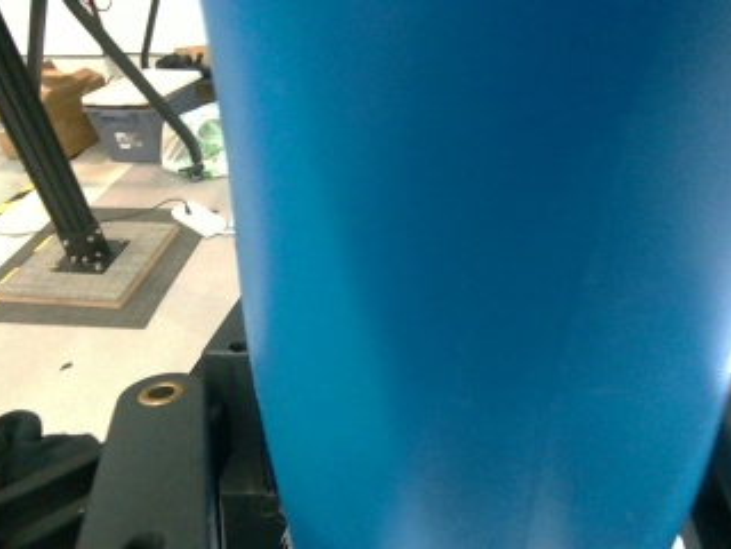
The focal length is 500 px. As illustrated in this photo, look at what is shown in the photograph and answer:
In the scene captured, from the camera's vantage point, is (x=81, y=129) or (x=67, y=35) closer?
(x=81, y=129)

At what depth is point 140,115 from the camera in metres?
2.15

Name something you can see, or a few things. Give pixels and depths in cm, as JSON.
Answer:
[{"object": "black frame post", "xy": [33, 126], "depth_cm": 140.4}]

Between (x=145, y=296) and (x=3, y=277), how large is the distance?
1.744ft

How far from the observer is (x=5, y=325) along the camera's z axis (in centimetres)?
145.8

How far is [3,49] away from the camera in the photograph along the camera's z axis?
1291mm

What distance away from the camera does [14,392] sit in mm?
1256

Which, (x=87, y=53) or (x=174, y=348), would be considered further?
(x=87, y=53)

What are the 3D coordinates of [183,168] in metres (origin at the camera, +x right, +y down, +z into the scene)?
(-0.782, -0.459, 2.159)

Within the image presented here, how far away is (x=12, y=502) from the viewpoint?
6.6cm

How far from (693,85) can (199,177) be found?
7.456 feet

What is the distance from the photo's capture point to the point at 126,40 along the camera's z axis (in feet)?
10.70

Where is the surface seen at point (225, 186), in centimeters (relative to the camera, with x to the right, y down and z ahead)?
(-58.0, -36.4, 207.1)

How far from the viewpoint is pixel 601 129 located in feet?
0.13

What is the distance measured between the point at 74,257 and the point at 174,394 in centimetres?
182.0

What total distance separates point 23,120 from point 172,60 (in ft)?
5.38

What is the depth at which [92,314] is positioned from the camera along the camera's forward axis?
4.840ft

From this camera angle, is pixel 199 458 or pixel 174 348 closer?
pixel 199 458
